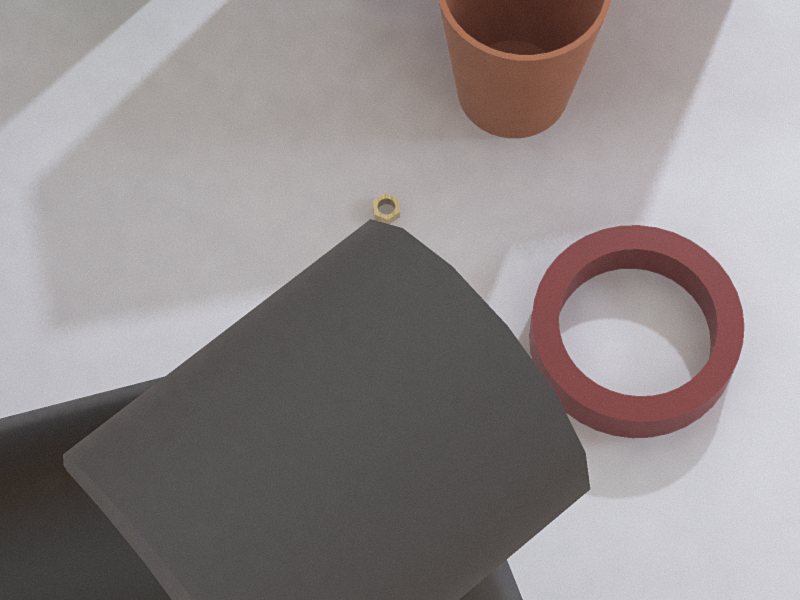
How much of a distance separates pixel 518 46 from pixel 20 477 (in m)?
0.517

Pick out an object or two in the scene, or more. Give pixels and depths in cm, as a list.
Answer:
- nut [389, 201]: 102.4 cm

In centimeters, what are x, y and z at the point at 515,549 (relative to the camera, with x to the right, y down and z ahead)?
(3.3, 7.1, 58.3)

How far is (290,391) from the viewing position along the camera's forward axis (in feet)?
1.801

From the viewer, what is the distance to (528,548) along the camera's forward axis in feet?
3.145

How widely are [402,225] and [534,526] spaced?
0.454m

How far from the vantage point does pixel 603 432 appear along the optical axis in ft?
3.216

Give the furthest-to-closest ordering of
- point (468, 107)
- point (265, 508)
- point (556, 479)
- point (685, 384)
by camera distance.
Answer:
point (468, 107)
point (685, 384)
point (556, 479)
point (265, 508)

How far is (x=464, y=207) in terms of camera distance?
1.027 m

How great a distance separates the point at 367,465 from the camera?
1.783ft

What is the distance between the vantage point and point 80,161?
3.401ft

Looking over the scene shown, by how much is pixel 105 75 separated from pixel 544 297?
0.261 meters

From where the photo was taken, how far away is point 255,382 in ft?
1.820

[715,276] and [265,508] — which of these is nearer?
[265,508]

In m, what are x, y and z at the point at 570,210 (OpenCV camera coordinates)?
(0.086, -0.045, 1.026)

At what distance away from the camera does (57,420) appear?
2.020ft

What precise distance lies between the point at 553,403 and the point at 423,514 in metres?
0.048
